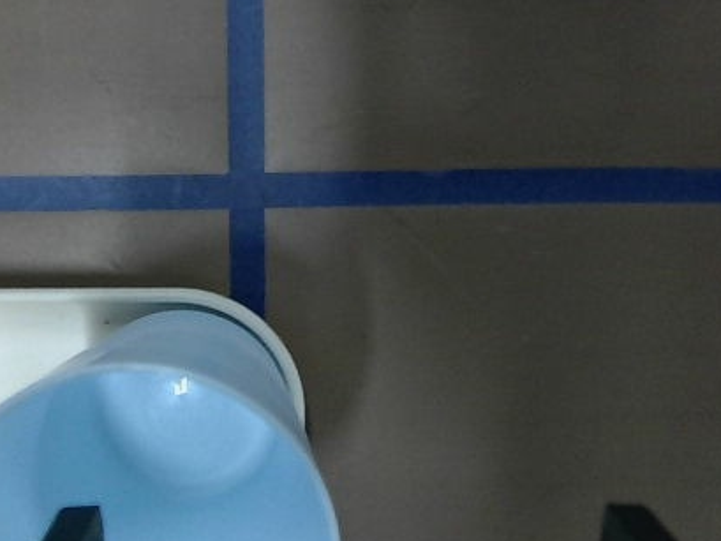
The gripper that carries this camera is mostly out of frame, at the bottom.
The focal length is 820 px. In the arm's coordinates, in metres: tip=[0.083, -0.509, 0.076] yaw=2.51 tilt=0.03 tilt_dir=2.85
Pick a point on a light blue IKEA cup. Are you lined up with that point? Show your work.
Light blue IKEA cup: pixel (143, 508)
Going straight down, the gripper lands at: (335, 398)
Offset right in the picture: about -0.054 m
Offset up in the picture: about -0.025 m
Picture right, in the arm's axes = (cos(yaw), sin(yaw)) = (cos(2.51), sin(2.51)) = (-0.807, 0.590)
Picture up, in the arm's axes = (-sin(yaw), cos(yaw)) = (-0.590, -0.807)
Move = offset right * picture right + offset up * picture up = -0.054 * (-0.807, 0.590) + (-0.025) * (-0.590, -0.807) = (0.058, -0.012) m
New position = tip + move = (0.083, -0.509) + (0.058, -0.012) = (0.141, -0.521) m
Distance to move = sqrt(0.058^2 + (-0.012)^2) = 0.059 m
Lined up (within 0.02 m)? 0.059 >= 0.02, so no
